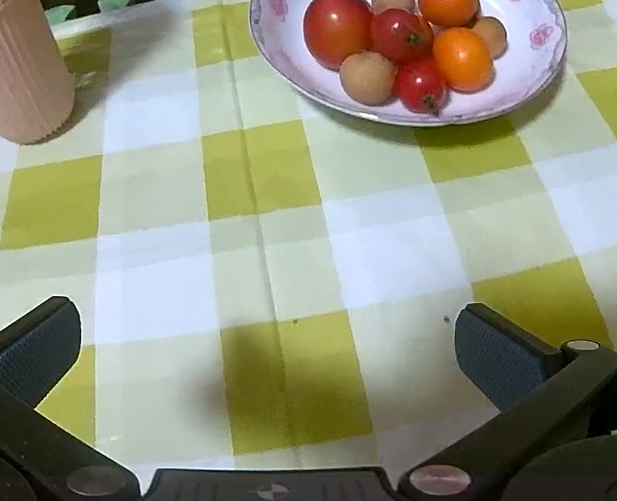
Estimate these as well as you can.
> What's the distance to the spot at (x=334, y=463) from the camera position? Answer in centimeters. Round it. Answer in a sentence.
Relative to the camera, the spot at (x=334, y=463) sits at a depth of 22 cm.
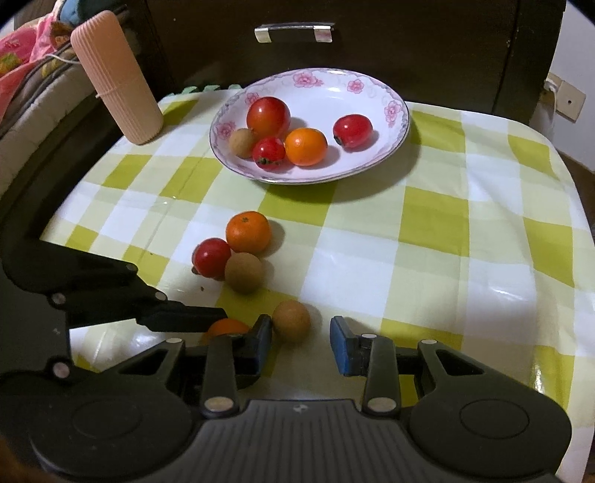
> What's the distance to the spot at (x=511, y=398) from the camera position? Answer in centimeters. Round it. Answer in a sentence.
Relative to the camera, the spot at (x=511, y=398) sits at a depth of 5 cm.
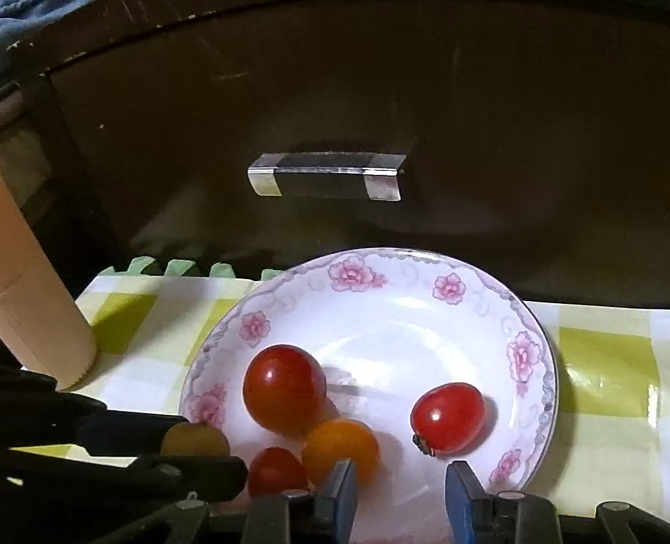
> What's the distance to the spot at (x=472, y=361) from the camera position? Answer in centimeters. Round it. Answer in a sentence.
Relative to the camera, the spot at (x=472, y=361) sits at a depth of 25 cm.
